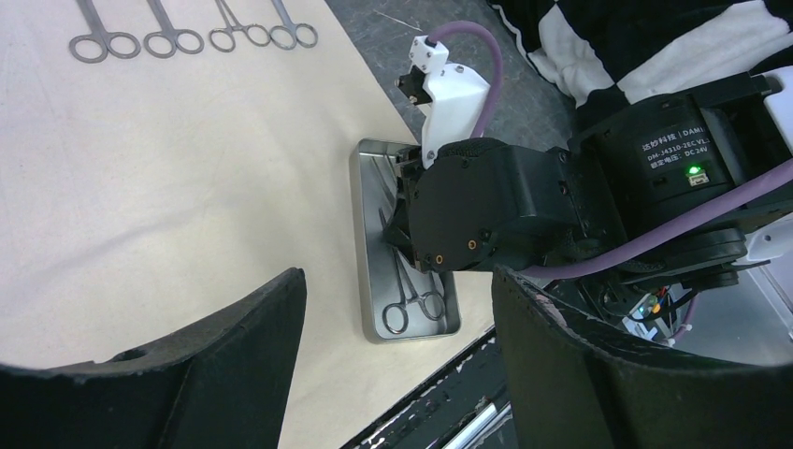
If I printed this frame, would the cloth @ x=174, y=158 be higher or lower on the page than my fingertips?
higher
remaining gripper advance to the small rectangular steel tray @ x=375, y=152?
approximately 258mm
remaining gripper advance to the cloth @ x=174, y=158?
approximately 190mm
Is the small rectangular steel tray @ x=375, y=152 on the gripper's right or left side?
left
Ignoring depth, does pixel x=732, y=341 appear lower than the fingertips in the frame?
yes
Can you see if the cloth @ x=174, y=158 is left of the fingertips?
yes
